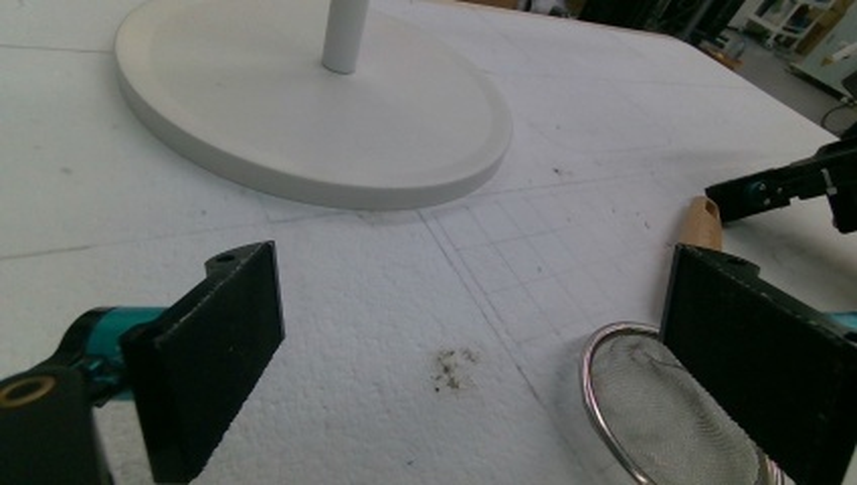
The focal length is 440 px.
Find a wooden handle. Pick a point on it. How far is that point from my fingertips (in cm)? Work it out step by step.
Where the fingertips would meet: pixel (466, 271), depth ≈ 11.4 cm
Wooden handle: pixel (700, 227), depth ≈ 23.6 cm
Forward = object depth − fingertip depth = 23.6 − 11.4 = 12.2 cm
Right of the fingertips ≈ 13.7 cm
Down from the fingertips ≈ -1.6 cm
Straight-line distance = √(forward² + right² + down²) = √(12.2² + 13.7² + (-1.6)²) = 18.4 cm
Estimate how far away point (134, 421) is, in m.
0.097
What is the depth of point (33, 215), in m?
0.141
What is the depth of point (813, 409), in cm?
6.2
